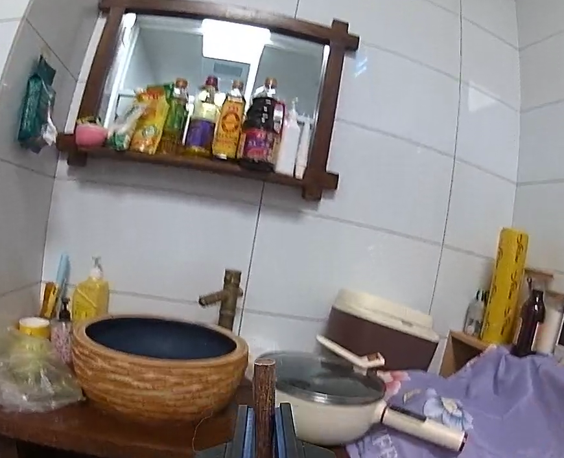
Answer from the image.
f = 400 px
**Question:** Is the point at <373, 418> nearer to the point the photo was taken from than the point at <282, 70>? Write 1 for yes and 0 for no.
**Answer:** 1

**Question:** The point at <244, 44> farther than the point at <122, 400> by?
**Answer:** 0.486 meters

**Question:** Does the camera see the point at <48, 389> from a shorter distance than the point at <275, 286>? Write 1 for yes and 0 for no.
**Answer:** 1

**Question:** Quick check: how far is the point at <122, 400> from the point at <282, 70>?
**Answer:** 0.978 meters

**Question:** what is distance of the point at <538, 418> to the camera
**Answer:** 0.712 meters

